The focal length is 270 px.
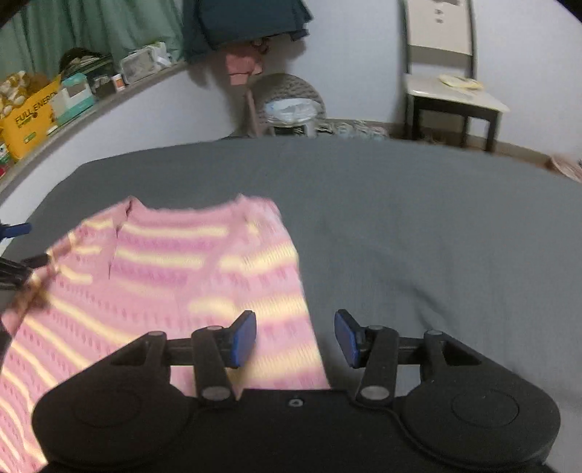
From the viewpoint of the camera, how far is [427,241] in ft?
0.883

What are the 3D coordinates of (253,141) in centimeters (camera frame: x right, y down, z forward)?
(-8.4, -20.9, 47.2)

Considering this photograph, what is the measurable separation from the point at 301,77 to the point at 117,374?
5.199 feet

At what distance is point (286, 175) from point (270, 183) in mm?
28

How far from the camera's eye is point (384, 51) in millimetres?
1063

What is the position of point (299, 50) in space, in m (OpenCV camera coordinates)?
(0.005, -1.086, 1.155)

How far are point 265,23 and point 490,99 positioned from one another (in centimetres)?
102.8

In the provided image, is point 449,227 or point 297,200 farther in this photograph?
point 297,200

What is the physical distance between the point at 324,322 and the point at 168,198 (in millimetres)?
313

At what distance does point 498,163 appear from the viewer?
1.179ft

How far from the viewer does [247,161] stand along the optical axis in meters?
0.420

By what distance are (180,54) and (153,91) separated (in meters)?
0.239

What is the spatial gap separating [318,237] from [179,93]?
1171 millimetres

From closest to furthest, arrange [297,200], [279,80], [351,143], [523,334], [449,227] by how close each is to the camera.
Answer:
[523,334], [449,227], [297,200], [351,143], [279,80]

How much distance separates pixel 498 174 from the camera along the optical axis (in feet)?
1.121

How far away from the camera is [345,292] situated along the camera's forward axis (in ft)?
0.794

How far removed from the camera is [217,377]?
0.209ft

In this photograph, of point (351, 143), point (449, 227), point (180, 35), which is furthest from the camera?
point (180, 35)

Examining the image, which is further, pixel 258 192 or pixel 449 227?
pixel 258 192

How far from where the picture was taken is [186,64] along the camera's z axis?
975 millimetres

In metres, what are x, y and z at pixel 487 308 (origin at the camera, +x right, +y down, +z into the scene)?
(0.178, 0.052, 0.207)

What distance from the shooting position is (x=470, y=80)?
92.4 centimetres

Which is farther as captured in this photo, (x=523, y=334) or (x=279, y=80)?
(x=279, y=80)
